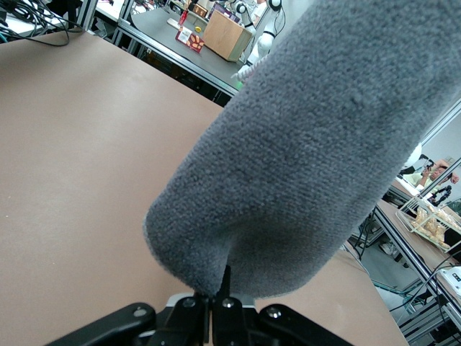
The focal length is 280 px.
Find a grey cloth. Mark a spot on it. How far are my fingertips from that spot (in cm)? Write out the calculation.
Where the fingertips would meet: at (215, 281), depth ~ 16.4 cm
Grey cloth: at (302, 158), depth ~ 10.2 cm
Forward = object depth - fingertip depth = 10.2 - 16.4 = -6.2 cm
Right of the fingertips ~ 3.6 cm
Down from the fingertips ~ -6.8 cm
Straight-line distance = sqrt(forward**2 + right**2 + down**2) = sqrt((-6.2)**2 + 3.6**2 + (-6.8)**2) = 9.9 cm
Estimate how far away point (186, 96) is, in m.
1.30
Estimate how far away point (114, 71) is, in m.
1.05
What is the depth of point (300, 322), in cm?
10.3
